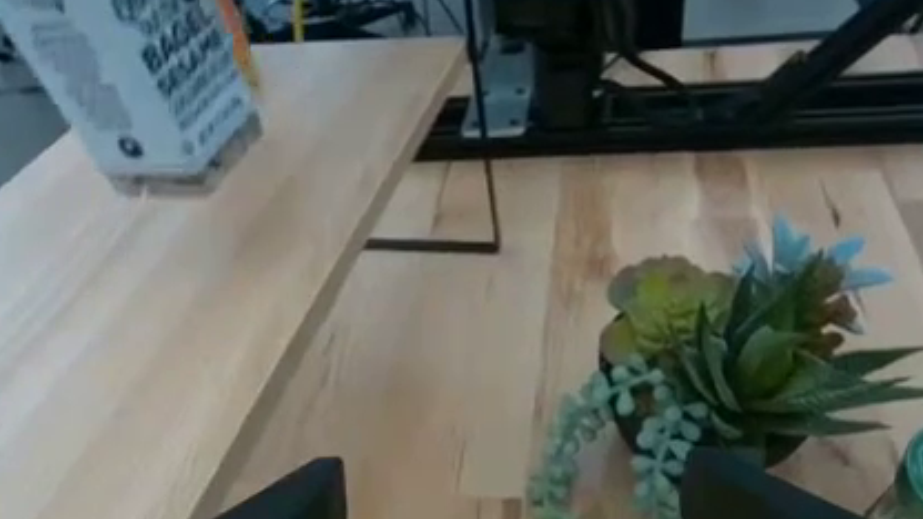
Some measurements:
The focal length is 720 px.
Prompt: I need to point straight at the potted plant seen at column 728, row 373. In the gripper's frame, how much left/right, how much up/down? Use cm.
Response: It's 9.6 centimeters to the right and 4.1 centimeters down in the gripper's frame.

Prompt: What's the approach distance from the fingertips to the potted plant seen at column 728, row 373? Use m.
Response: Around 0.164 meters to go.

